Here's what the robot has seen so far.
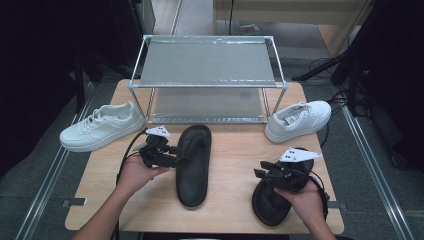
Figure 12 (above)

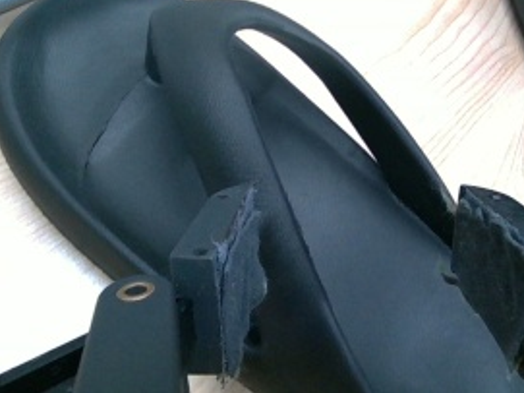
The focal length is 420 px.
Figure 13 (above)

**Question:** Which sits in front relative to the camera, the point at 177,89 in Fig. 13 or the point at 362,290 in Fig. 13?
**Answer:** The point at 177,89 in Fig. 13.

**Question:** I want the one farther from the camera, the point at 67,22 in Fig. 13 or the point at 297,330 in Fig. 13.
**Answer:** The point at 67,22 in Fig. 13.

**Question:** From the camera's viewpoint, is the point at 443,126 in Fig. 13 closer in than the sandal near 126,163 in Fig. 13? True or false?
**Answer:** False.

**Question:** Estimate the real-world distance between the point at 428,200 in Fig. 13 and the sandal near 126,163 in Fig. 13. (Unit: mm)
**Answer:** 120 millimeters.

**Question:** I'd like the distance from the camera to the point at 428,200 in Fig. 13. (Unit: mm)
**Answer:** 164 millimeters.

